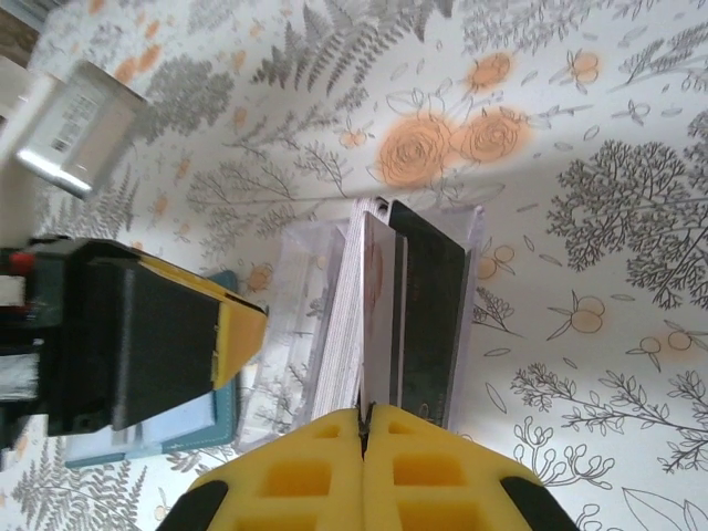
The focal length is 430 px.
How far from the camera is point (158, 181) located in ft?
1.153

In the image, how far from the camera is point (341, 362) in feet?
0.485

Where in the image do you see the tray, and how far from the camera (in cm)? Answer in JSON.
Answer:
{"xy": [297, 278], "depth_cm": 25.1}

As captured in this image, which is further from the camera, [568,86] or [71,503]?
[71,503]

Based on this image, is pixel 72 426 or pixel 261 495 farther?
pixel 72 426

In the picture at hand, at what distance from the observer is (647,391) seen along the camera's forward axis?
0.155m

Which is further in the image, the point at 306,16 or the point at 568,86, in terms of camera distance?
the point at 306,16

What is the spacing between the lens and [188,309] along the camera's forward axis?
161 millimetres

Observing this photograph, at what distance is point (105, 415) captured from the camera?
0.157m

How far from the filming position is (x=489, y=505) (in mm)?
56

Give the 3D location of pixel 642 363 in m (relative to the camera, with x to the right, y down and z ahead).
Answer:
(0.105, 0.036, 0.158)

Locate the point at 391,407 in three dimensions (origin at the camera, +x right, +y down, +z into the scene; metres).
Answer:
(0.007, 0.029, 0.089)

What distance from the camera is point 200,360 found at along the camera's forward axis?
0.166 meters

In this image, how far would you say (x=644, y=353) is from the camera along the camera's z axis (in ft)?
0.520

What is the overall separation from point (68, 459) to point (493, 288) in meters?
0.294

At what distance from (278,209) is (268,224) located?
0.036 ft

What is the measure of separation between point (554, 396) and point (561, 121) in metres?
0.123

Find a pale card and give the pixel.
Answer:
(373, 300)

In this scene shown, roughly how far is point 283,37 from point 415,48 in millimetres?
120

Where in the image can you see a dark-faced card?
(426, 311)
